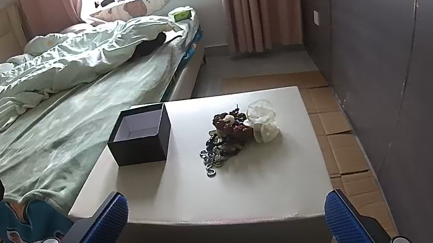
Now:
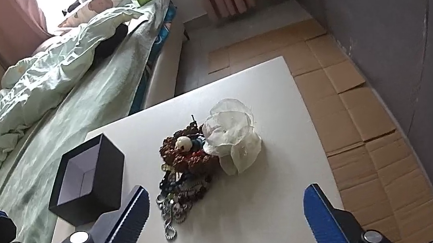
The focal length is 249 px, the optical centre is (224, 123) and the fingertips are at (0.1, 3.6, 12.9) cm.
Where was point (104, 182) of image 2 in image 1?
[162, 135]
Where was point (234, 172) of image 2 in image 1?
[260, 141]
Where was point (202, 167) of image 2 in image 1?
[241, 135]
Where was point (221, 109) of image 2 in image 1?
[256, 105]
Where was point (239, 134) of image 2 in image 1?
[267, 120]
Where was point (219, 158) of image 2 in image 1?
[253, 130]
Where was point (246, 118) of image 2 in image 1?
[272, 113]
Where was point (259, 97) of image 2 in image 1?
[278, 106]
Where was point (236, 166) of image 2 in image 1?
[263, 138]
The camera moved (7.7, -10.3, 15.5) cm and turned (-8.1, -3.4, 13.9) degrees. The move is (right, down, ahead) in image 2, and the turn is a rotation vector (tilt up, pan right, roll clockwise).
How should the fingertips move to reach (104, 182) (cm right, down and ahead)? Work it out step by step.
Same point in image 1: (162, 135)
Lens distortion: too large to triangulate
Estimated depth ≈ 31.1 cm
Right of the camera ≈ -16.8 cm
Down from the camera ≈ 8.3 cm
Offset = (right, down, depth) - fingertips = (-16.8, 8.3, 31.1) - (0.1, 3.6, 12.9) = (-16.9, 4.7, 18.2) cm
Would the fingertips close on that exact spot? no
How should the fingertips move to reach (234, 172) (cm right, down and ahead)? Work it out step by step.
Same point in image 1: (260, 141)
Lens distortion: small
Corrected for the turn = (260, 141) rotated by (8.1, 3.4, -13.9) degrees = (274, 95)
Shift in y = 95 - 172 = -77 px
Pixels from centre = 95 - 123 = -28 px
Depth = (focal length × move down - pixels from centre × move ahead) / shift = (249 × (-10.3) - (-28) × 15.5) / (-77) = (-2564.7 - (-434)) / (-77) = -2130.7 / (-77) = 27.7 cm
Right of the camera = (x - centre x) × depth / focal length = (234 - 224) × 27.7 / 249 = 1.1 cm
Down from the camera = (y - centre y) × depth / focal length = (172 - 123) × 27.7 / 249 = 5.5 cm
Offset = (right, down, depth) - fingertips = (1.1, 5.5, 27.7) - (0.1, 3.6, 12.9) = (1.0, 1.9, 14.8) cm
Would the fingertips close on that exact spot? no
